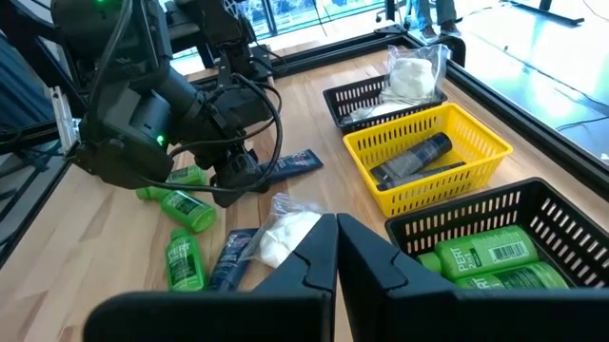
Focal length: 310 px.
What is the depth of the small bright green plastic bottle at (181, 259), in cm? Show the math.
True span: about 3.9 cm
Opposite edges: (166, 261), (201, 258)
Span in pixels = sqrt((201 - 166)^2 + (261 - 258)^2) = 35 px
Depth = focal length * true span / span in pixels = 310 * 3.9 / 35 = 34.5 cm
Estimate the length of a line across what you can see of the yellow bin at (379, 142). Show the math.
True span: about 15.5 cm
Opposite edges: (363, 178), (494, 134)
Span in pixels = sqrt((494 - 363)^2 + (178 - 134)^2) = 138 px
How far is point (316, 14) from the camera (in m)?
3.480
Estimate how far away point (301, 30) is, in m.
3.480
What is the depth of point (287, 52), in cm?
77.0
